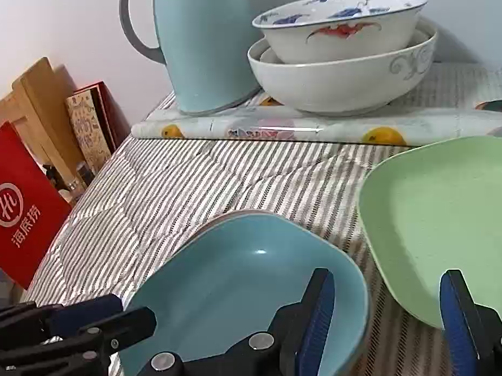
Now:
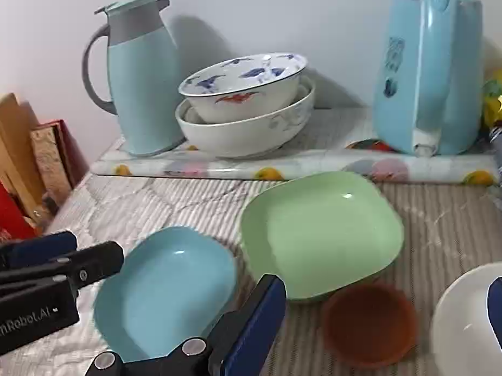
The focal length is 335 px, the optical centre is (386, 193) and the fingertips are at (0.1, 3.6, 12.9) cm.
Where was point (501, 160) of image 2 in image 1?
out of view
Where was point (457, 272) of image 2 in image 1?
out of view
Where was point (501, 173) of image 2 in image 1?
out of view
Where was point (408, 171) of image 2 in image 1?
out of view
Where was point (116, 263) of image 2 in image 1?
[149, 328]
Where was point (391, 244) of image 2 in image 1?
out of view
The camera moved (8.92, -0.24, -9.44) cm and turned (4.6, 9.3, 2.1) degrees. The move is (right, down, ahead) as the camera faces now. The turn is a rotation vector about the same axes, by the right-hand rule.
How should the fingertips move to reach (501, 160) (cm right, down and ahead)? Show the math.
Match in image 1: out of view, so can't triangulate
Depth ≈ 35.3 cm
Right of the camera ≈ 12.7 cm
Down from the camera ≈ -3.6 cm
From the fingertips = (right, down, depth) - fingertips = (12.7, -3.6, 35.3) - (0.1, 3.6, 12.9) = (12.6, -7.2, 22.4) cm
Between the fingers? no
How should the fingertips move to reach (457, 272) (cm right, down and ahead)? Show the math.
Match in image 1: out of view, so can't triangulate
Depth ≈ 30.2 cm
Right of the camera ≈ 6.7 cm
Down from the camera ≈ 7.4 cm
From the fingertips = (right, down, depth) - fingertips = (6.7, 7.4, 30.2) - (0.1, 3.6, 12.9) = (6.6, 3.8, 17.3) cm
Between the fingers? no
